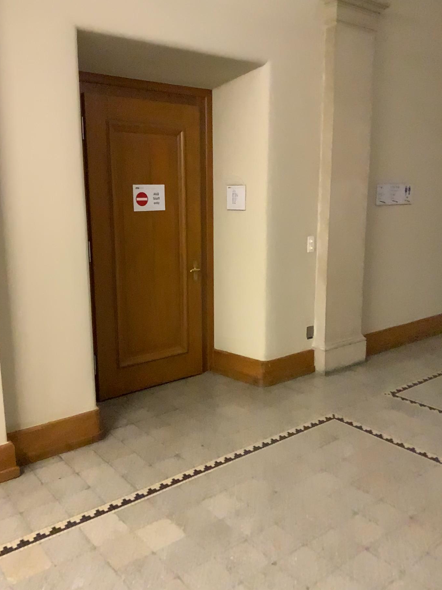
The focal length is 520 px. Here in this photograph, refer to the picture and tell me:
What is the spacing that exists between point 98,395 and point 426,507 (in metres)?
2.51

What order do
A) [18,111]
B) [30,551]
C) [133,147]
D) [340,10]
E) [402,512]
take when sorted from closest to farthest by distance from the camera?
[30,551], [402,512], [18,111], [133,147], [340,10]

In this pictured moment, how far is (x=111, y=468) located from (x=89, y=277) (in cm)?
129

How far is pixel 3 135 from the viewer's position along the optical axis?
2.90m

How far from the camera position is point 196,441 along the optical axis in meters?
3.54

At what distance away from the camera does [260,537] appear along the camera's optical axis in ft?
8.43

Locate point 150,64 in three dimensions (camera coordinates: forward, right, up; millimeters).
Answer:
(3725, -515, 1673)

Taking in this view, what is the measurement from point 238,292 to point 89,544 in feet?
8.35

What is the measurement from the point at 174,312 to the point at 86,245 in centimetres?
136

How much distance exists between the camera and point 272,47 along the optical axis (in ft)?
13.2

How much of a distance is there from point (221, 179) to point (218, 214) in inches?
11.9

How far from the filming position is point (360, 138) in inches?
186

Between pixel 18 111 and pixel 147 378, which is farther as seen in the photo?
pixel 147 378

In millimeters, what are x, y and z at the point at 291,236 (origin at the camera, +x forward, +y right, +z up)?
(4543, 624, 517)

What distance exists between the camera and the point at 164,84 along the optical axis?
412cm

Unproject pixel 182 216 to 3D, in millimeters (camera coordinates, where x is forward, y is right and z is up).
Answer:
(4466, -337, 679)

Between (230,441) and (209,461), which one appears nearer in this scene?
(209,461)

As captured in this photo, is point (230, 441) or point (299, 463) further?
point (230, 441)

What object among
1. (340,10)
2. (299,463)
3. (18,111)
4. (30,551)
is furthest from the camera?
(340,10)

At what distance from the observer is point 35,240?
3.11 metres

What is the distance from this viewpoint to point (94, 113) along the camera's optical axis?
150 inches

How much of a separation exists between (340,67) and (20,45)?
2697 mm

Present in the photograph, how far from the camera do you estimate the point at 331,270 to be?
468cm
